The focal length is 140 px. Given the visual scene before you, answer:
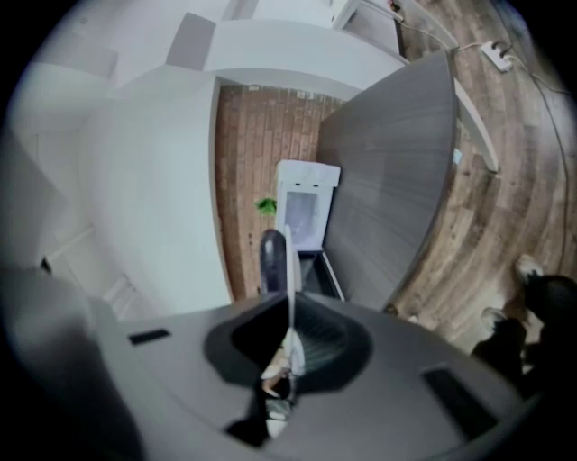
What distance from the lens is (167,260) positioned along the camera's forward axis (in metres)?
0.897

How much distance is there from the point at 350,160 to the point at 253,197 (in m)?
0.663

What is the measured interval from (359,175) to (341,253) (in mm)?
301

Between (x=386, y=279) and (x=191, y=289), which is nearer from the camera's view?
(x=386, y=279)

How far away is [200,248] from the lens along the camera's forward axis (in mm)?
886

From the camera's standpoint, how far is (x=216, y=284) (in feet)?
3.454

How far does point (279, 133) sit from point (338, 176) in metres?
0.523

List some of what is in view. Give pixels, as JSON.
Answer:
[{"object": "plate", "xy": [288, 270]}, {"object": "eggplant", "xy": [272, 262]}]

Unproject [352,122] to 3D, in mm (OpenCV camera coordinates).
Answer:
(233, -400, 409)

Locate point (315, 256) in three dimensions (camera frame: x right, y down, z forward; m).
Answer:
(0.120, 0.142, 0.665)

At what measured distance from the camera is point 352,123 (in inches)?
16.36

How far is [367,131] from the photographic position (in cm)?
34.2

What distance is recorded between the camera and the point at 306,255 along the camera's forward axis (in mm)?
660

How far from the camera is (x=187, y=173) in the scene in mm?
661

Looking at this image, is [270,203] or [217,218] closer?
[270,203]

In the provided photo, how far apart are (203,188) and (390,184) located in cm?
89.5

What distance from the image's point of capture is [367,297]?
349 mm
